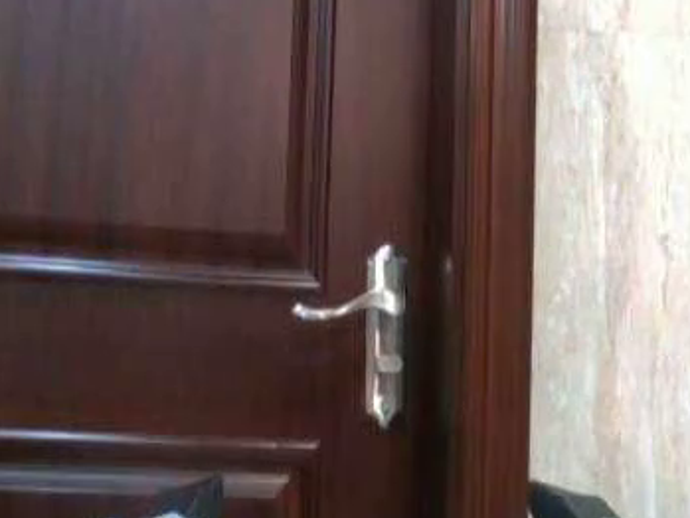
<question>How much distance separates the camera from the spot at [574, 244]?
1: 23.9 centimetres
2: 39.1 centimetres
3: 63.8 centimetres
4: 14.7 centimetres</question>
<answer>3</answer>
<question>How long would a straight line from the spot at [491, 339] to the spot at [72, 426] be?
1: 19.7 centimetres
2: 9.0 centimetres
3: 43.2 centimetres
4: 94.8 centimetres</question>
<answer>3</answer>
<question>How far into the scene is the spot at [546, 428], counting from the camera?
1: 106.5 centimetres
2: 62.3 centimetres</question>
<answer>2</answer>
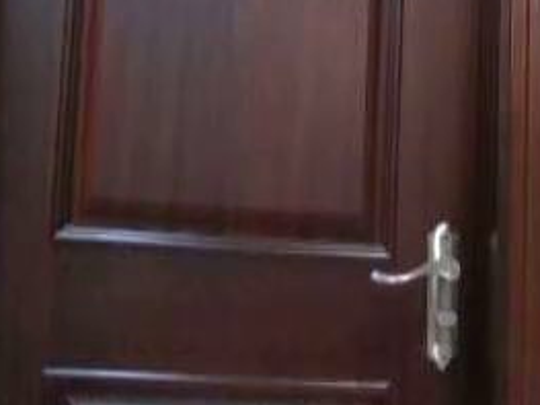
<question>How much distance separates the camera from the spot at [536, 329]?
1: 144.9 centimetres
2: 76.3 centimetres</question>
<answer>2</answer>
<question>How long would a straight line from the spot at [536, 329] to the spot at [83, 40] be?
1: 65.0 centimetres
2: 40.4 centimetres</question>
<answer>1</answer>
<question>How far into the scene is the spot at [292, 290], counting from the camera?
1: 19.4 centimetres
2: 41.6 centimetres
3: 89.3 centimetres
4: 9.0 centimetres</question>
<answer>3</answer>
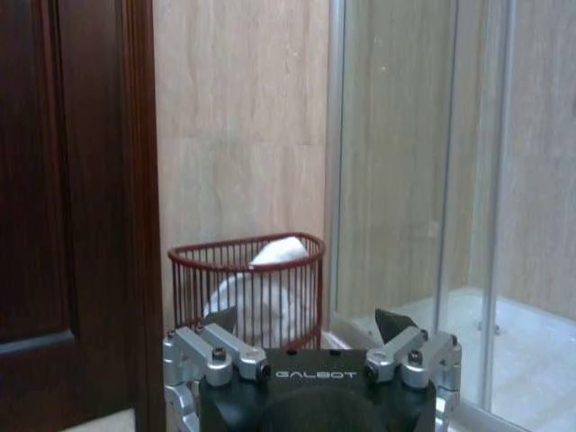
<question>How much distance separates the camera from the spot at [534, 32]?
1: 163.6 centimetres
2: 115.3 centimetres</question>
<answer>2</answer>
<question>How long would a straight line from the spot at [270, 216] to the spot at [107, 65] be?
1: 34.4 centimetres
2: 49.5 centimetres</question>
<answer>2</answer>
<question>How far into the scene is the spot at [385, 82], counting from the camera?
1: 146.9 centimetres
2: 75.3 centimetres</question>
<answer>2</answer>
